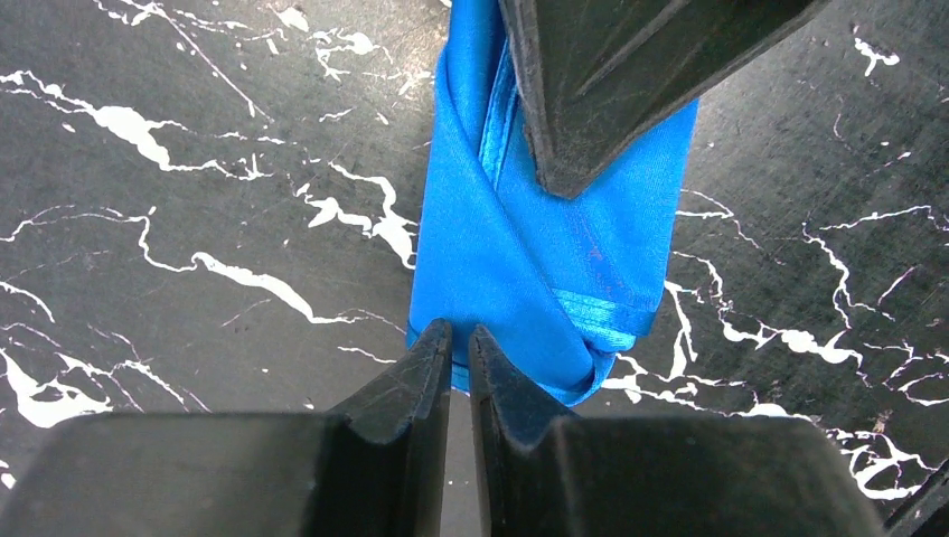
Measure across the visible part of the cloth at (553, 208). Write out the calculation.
Actual size ≈ 8.1 cm
Edges: (426, 185), (670, 230)
Apparent size = √((670 − 426)² + (230 − 185)²) = 248 px
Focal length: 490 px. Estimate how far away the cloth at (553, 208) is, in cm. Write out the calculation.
Depth = focal length × actual size / apparent size = 490 × 8.1 / 248 = 16.0 cm
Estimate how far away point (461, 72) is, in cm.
14.0
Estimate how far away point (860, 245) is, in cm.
17.3
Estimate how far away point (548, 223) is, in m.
0.155
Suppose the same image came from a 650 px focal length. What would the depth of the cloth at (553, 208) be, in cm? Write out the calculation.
Depth = focal length × actual size / apparent size = 650 × 8.1 / 248 = 21.2 cm
